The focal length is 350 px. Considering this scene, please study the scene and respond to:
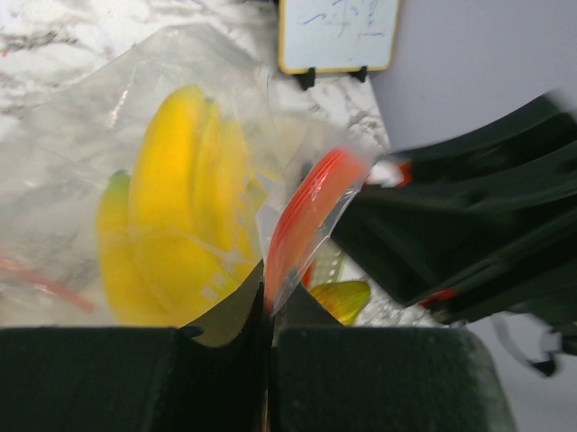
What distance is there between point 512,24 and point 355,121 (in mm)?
289

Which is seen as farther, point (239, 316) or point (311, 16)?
point (311, 16)

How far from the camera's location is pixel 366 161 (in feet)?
0.531

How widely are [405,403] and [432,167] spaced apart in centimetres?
14.5

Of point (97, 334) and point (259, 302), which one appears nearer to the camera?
point (97, 334)

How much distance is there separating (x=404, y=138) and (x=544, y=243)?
0.667 meters

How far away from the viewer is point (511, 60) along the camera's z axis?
57.8 centimetres

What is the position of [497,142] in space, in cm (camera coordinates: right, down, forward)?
(8.6, -3.3, 14.7)

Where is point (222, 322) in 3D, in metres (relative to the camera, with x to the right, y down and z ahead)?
(-0.016, 0.023, 0.080)

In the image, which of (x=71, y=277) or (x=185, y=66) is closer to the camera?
(x=71, y=277)

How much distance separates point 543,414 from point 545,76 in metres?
0.651

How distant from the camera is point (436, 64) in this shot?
26.18 inches

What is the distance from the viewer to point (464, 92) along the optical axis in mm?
643

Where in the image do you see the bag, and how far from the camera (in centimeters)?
(81,153), 38.2 centimeters

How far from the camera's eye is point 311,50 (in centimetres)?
56.8

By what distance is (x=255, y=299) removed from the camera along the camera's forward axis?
9.6 centimetres

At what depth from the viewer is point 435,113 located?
69.2 centimetres

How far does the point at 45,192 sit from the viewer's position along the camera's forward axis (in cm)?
35.7
